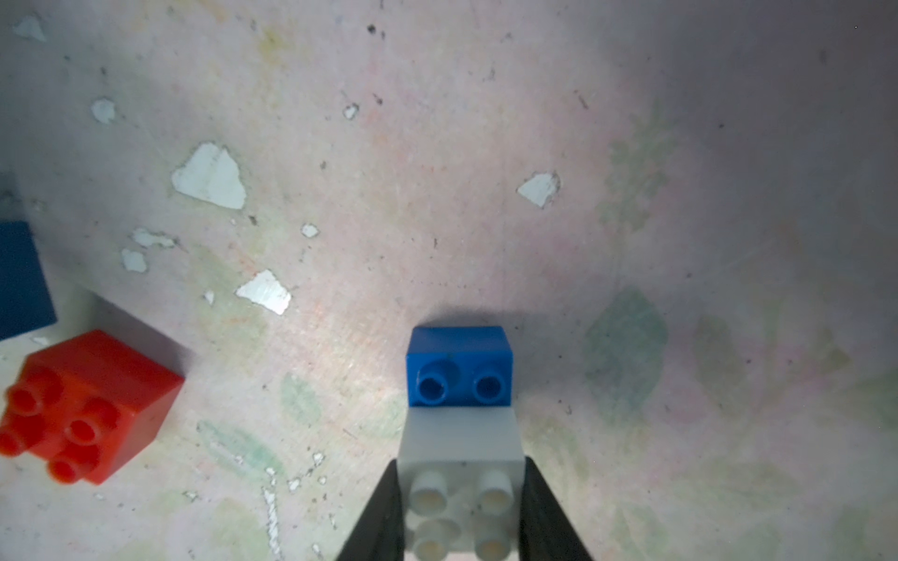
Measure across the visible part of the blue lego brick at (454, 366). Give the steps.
True span ≈ 3.1 cm
Edges: (406, 367), (512, 366)
Apparent span = √((512 - 406)² + (367 - 366)²) = 106 px
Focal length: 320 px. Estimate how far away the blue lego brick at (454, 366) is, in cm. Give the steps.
Distance from the camera = focal length × true span / apparent span = 320 × 3.1 / 106 = 9.4 cm
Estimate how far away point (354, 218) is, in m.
0.102
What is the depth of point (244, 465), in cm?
12.5
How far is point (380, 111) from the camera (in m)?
0.095
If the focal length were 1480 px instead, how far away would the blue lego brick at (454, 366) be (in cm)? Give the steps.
Distance from the camera = focal length × true span / apparent span = 1480 × 3.1 / 106 = 43.3 cm
